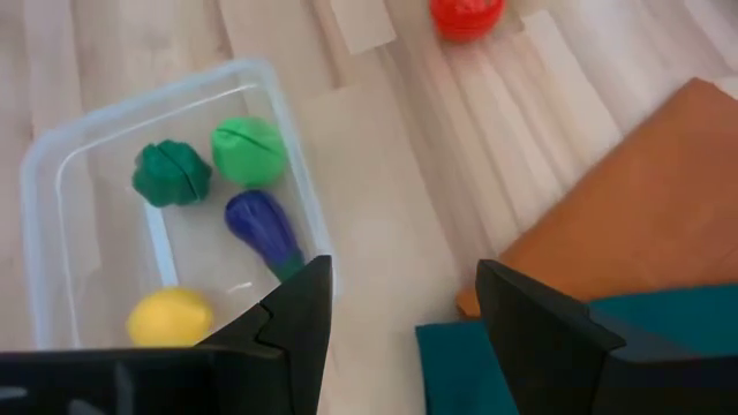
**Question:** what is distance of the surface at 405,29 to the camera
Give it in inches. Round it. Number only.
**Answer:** 12

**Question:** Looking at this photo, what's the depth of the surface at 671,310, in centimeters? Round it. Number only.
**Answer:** 22

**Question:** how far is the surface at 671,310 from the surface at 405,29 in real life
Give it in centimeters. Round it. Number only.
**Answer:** 27

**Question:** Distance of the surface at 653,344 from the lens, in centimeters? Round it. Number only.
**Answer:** 6

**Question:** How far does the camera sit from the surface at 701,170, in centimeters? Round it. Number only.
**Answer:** 24

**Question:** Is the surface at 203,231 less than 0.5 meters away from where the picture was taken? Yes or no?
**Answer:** Yes

